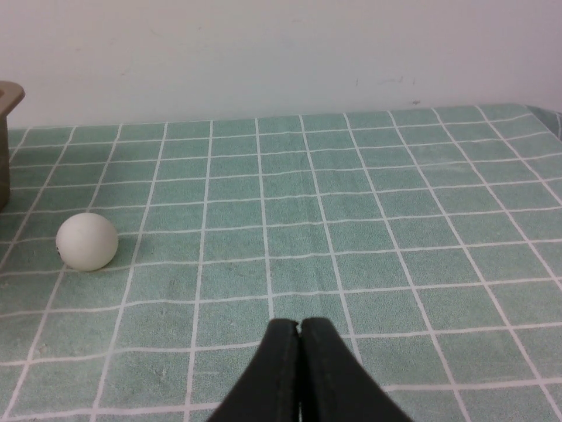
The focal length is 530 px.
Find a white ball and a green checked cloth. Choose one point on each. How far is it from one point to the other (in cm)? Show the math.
White ball: pixel (86, 239), depth: about 36.2 cm
Green checked cloth: pixel (422, 224), depth: about 41.7 cm
Gap across the image: about 24.4 cm
Depth gap = 41.7 - 36.2 = 5.5 cm
Straight-line distance = sqrt(gap across the image^2 + depth gap^2) = sqrt(24.4^2 + 5.5^2) = 25.0 cm
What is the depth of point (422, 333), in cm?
32.6
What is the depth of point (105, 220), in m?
0.382
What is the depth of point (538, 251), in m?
0.386
